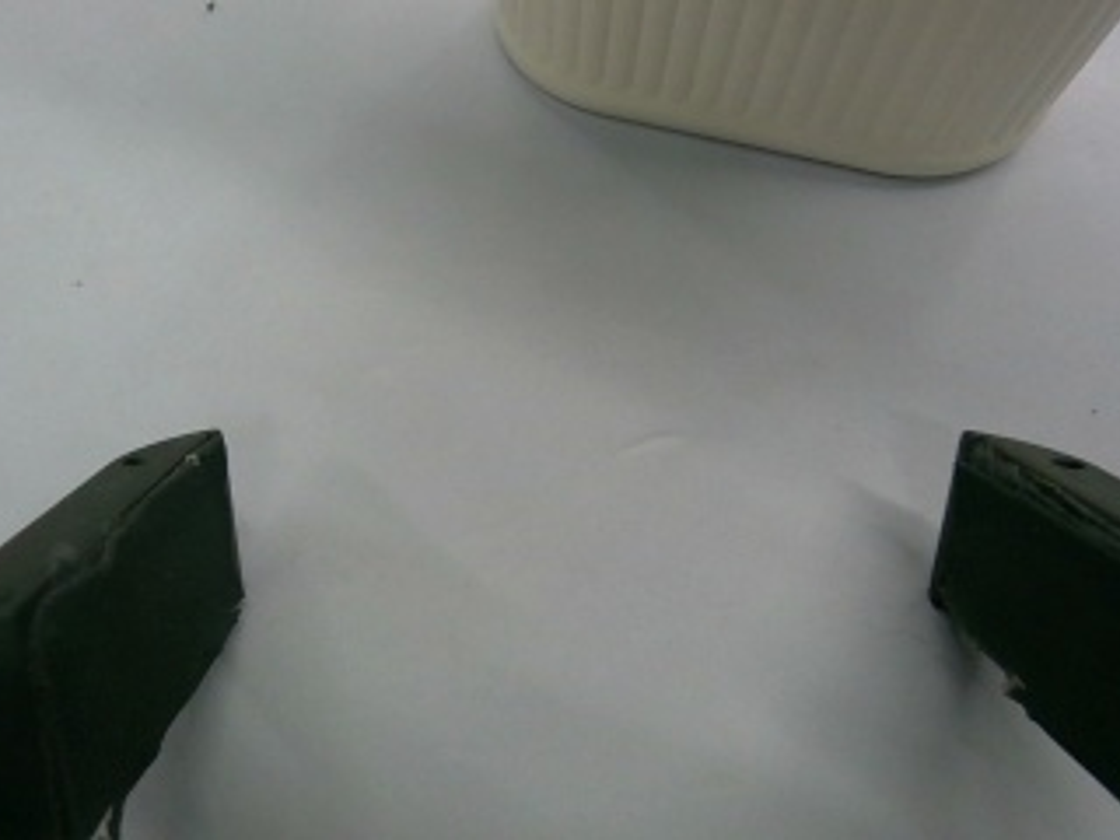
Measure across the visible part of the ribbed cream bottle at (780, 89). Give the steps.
Actual size ≈ 8.0 cm
Endpoints: (544, 89), (1062, 89)
Size in pixels = 1062 - 544 = 518 px
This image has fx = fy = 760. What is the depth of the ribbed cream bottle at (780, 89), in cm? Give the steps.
Depth = focal length × actual size / size in pixels = 760 × 8.0 / 518 = 11.7 cm
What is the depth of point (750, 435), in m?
0.107
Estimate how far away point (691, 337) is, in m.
0.115
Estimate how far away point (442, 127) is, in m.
0.134
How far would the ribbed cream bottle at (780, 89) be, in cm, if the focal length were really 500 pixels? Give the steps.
Depth = focal length × actual size / size in pixels = 500 × 8.0 / 518 = 7.7 cm
